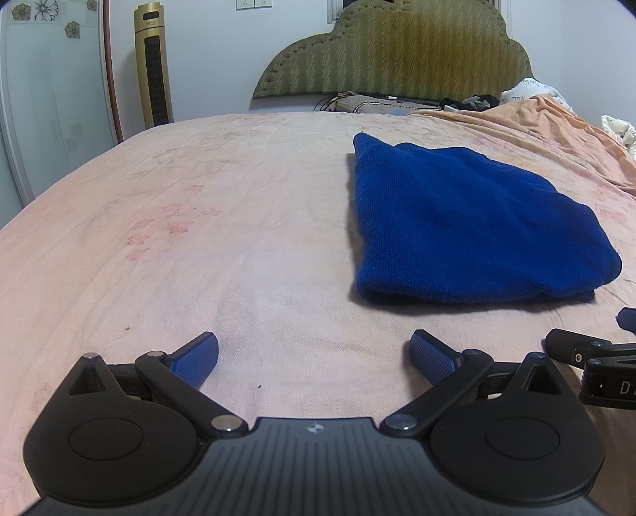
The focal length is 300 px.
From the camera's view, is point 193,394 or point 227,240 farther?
point 227,240

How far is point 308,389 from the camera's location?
13.0 centimetres

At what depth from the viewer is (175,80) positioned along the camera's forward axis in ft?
3.724

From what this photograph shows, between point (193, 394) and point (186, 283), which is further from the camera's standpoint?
point (186, 283)

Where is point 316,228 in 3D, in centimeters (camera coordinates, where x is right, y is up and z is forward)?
(0.1, 2.8, 24.0)

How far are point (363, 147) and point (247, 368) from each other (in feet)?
0.905

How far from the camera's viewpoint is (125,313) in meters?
0.162

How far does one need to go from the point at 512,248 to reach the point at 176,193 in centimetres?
33.0

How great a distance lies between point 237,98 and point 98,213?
125.7 cm

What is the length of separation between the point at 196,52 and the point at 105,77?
487 millimetres

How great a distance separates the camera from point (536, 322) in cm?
15.4

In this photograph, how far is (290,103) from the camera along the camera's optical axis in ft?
4.382

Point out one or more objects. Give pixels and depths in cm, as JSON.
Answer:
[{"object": "bed", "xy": [199, 238], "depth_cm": 22.9}]

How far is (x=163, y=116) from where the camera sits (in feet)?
3.368

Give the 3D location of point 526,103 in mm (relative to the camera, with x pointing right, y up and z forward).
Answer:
(663, 503, 648)

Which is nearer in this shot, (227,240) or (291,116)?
(227,240)

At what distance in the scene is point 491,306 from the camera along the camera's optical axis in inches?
6.63

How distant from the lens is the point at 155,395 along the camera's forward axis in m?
0.075
